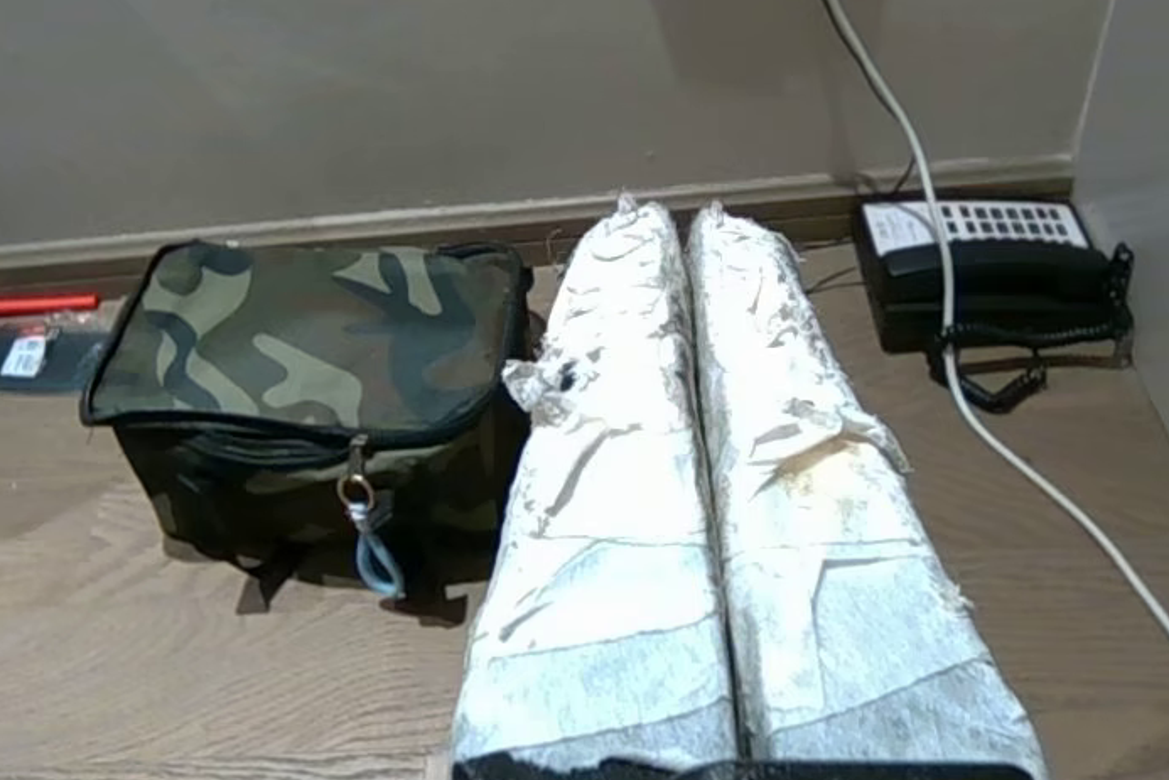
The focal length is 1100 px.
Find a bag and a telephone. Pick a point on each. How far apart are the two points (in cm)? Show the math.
Bag: pixel (294, 395), depth ≈ 78.9 cm
Telephone: pixel (1045, 291), depth ≈ 94.3 cm
Gap in the image plane ≈ 61.3 cm
Depth gap = 94.3 − 78.9 = 15.4 cm
Total distance = √(gap in the image plane² + depth gap²) = √(61.3² + 15.4²) = 63.2 cm
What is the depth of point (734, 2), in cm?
92.5
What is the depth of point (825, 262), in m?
1.064
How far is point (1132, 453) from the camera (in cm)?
88.2
